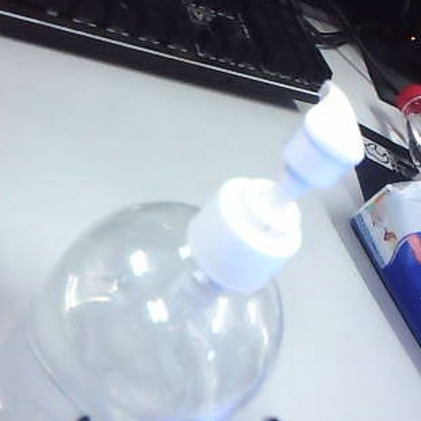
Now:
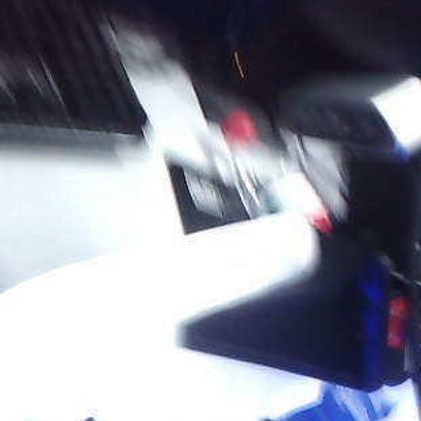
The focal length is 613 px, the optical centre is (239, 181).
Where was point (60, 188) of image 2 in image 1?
[249, 126]
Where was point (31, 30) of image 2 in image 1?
out of view
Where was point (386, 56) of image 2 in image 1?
out of view
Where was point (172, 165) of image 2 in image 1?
hidden
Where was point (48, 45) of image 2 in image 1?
[244, 2]
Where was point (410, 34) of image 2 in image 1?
out of view
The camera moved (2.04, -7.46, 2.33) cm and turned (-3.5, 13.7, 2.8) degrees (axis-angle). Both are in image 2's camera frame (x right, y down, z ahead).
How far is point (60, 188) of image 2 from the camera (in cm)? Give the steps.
Match in image 1: (249, 126)
Lens distortion: small
With the camera's turn undone = (249, 126) rotated by (3.5, -13.7, -2.8) degrees = (96, 89)
Parallax in y = 89 - 188 = -99 px
Pixels from centre = 89 - 181 = -92 px
Depth = (focal length · move down - pixels from centre · move ahead) / parallax = (613 · (-7.46) - (-92) · 2.33) / (-99) = (-4572.98 - (-214.36)) / (-99) = -4358.62 / (-99) = 44.0 cm
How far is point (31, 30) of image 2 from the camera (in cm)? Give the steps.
Match in image 1: out of view, so can't triangulate
Depth by eye ≈ 46.3 cm
